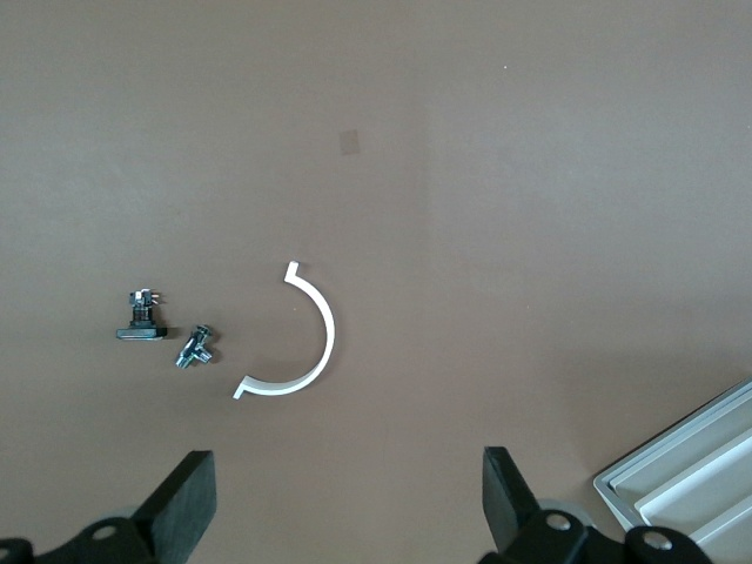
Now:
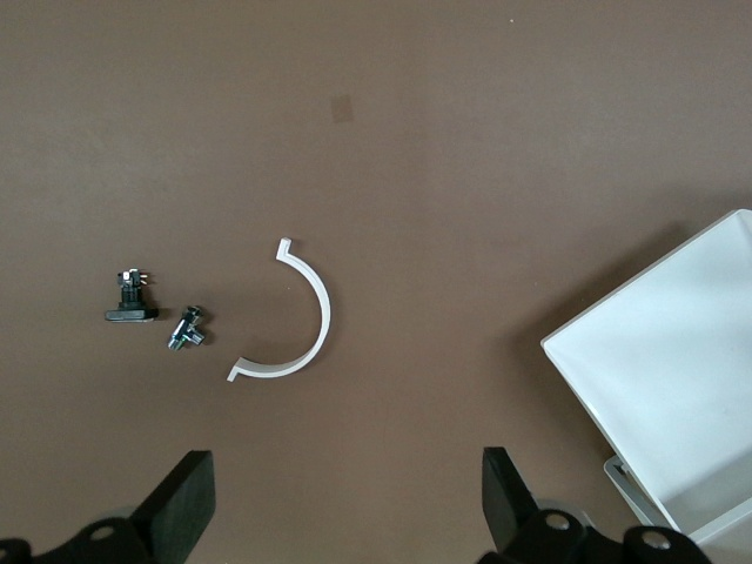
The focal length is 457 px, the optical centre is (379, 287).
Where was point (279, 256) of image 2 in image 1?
[287, 278]
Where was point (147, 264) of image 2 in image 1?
[158, 285]
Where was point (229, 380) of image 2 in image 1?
[235, 397]
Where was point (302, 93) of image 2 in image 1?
[312, 127]
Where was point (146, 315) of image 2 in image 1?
[156, 333]
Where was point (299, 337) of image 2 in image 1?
[304, 356]
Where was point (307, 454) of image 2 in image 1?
[309, 470]
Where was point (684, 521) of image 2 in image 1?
hidden
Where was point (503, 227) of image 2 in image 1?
[498, 253]
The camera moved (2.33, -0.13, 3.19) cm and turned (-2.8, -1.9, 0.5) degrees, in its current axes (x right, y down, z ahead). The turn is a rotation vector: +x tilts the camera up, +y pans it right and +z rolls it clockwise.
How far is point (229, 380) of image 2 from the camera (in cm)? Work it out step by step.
Same point in image 1: (235, 397)
Lens distortion: small
Corrected for the turn = (235, 397) rotated by (2.8, 1.9, -0.5) degrees = (254, 374)
Parallax in x = 254 - 229 = 25 px
Pixels from centre = 254 - 379 = -125 px
Depth = (focal length * move right - pixels from centre * move ahead) / parallax = (457 * 2.33 - (-125) * 3.19) / 25 = (1064.81 - (-398.75)) / 25 = 1463.56 / 25 = 58.5 cm
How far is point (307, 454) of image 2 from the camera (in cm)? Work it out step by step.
Same point in image 1: (309, 470)
Lens distortion: small
Corrected for the turn = (309, 470) rotated by (2.8, 1.9, -0.5) degrees = (327, 444)
Parallax in x = 327 - 307 = 20 px
Pixels from centre = 327 - 379 = -52 px
Depth = (focal length * move right - pixels from centre * move ahead) / parallax = (457 * 2.33 - (-52) * 3.19) / 20 = (1064.81 - (-165.88)) / 20 = 1230.69 / 20 = 61.5 cm
